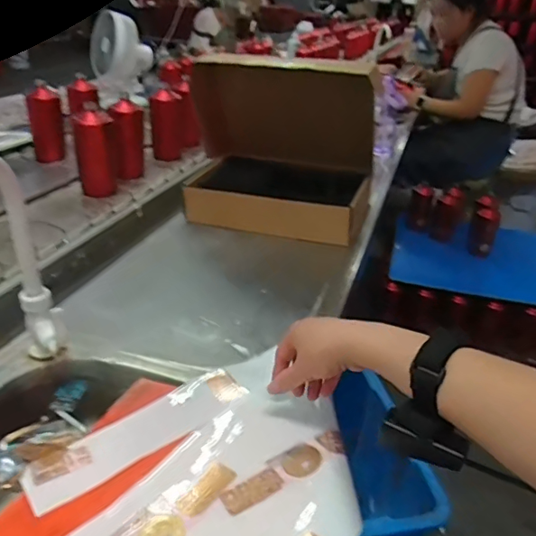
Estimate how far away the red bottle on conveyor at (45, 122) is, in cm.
127.5
